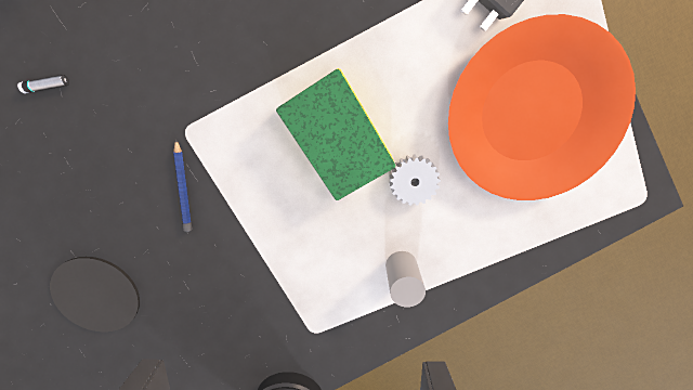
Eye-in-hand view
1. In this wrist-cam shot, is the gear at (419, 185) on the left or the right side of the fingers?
Right
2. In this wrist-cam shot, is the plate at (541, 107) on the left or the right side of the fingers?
Right
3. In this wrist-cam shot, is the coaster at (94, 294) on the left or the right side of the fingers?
Left
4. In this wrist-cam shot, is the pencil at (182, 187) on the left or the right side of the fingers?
Left
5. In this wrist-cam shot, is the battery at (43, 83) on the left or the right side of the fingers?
Left
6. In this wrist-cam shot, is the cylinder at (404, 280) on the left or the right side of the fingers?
Right
